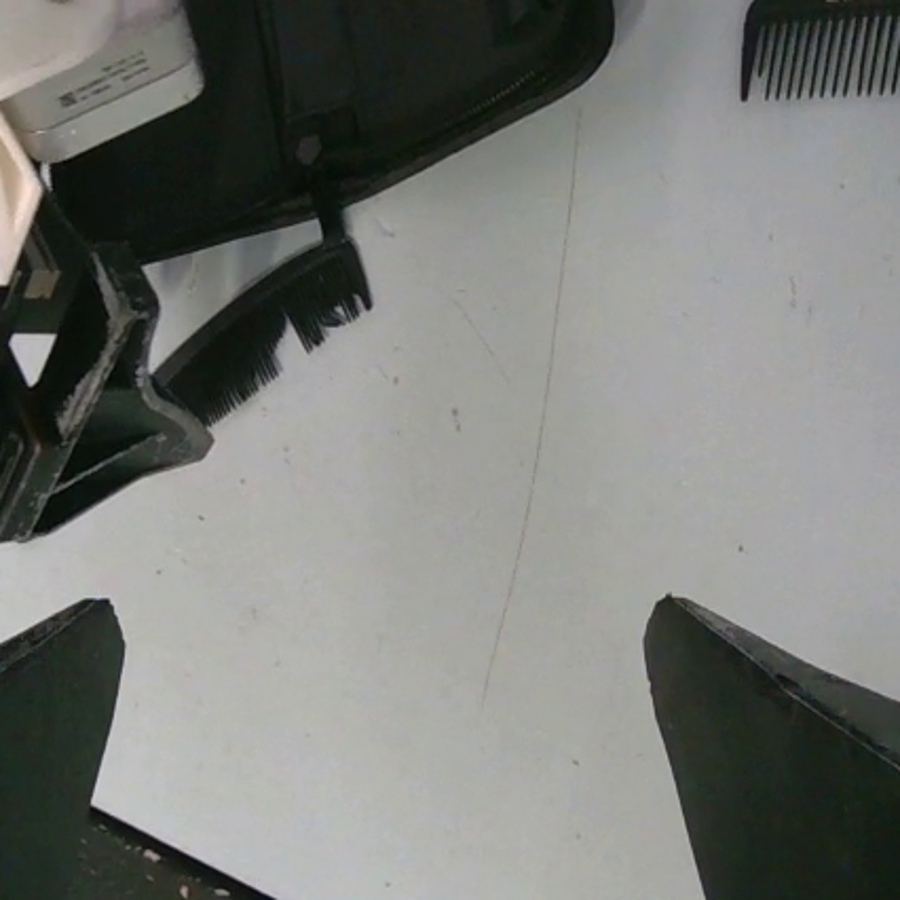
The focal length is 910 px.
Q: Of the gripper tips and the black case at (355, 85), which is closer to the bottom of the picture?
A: The gripper tips
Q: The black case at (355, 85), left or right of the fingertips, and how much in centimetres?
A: Left 1.0 centimeters
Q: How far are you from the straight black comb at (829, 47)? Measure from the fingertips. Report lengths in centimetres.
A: Approximately 20.8 centimeters
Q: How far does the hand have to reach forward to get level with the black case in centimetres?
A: Approximately 22.5 centimeters
